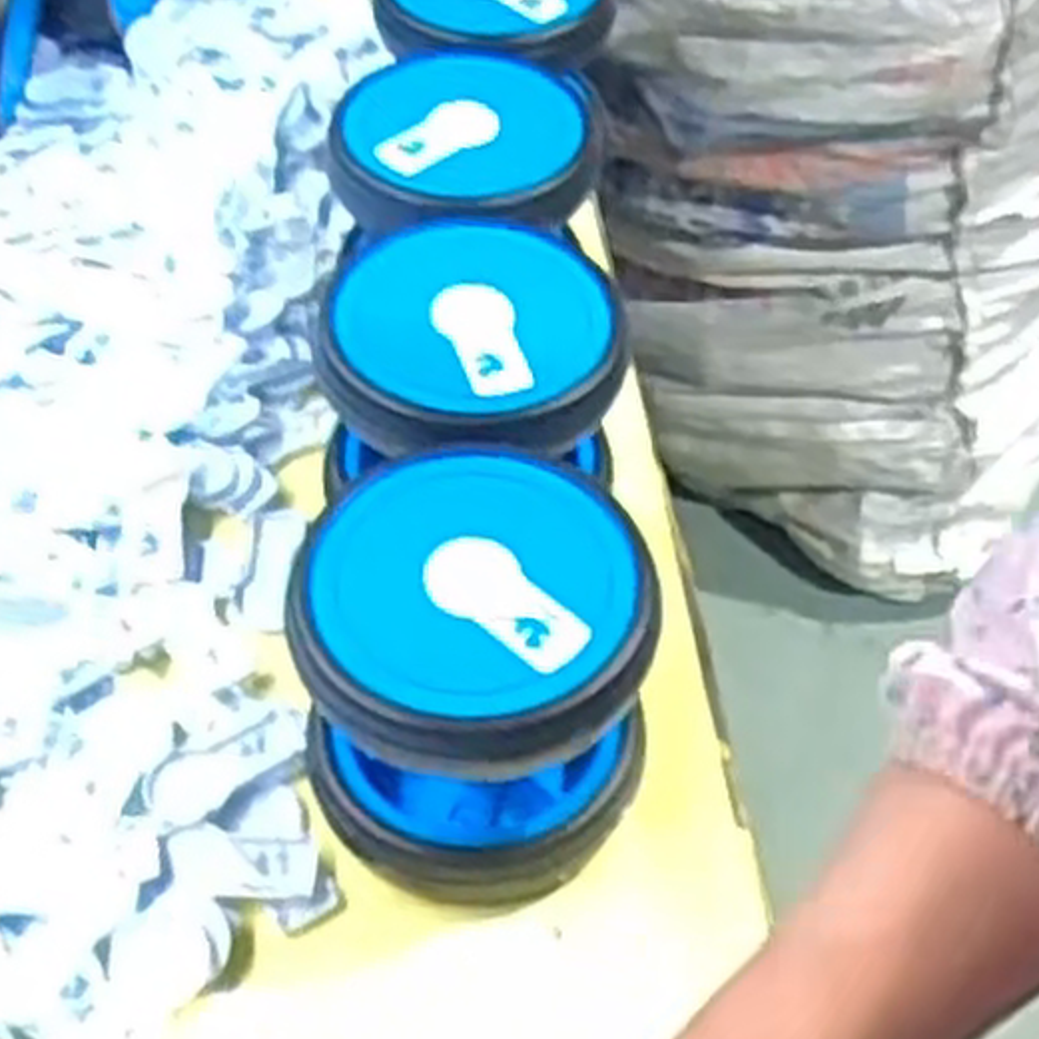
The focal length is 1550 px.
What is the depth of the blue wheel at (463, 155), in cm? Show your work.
Edges: (327, 147), (596, 135)
Actual size: about 13.3 cm
Size in the image = sqrt((596 - 327)^2 + (147 - 135)^2) = 269 px
Distance = focal length * actual size / size in the image = 1550 * 13.3 / 269 = 76.6 cm
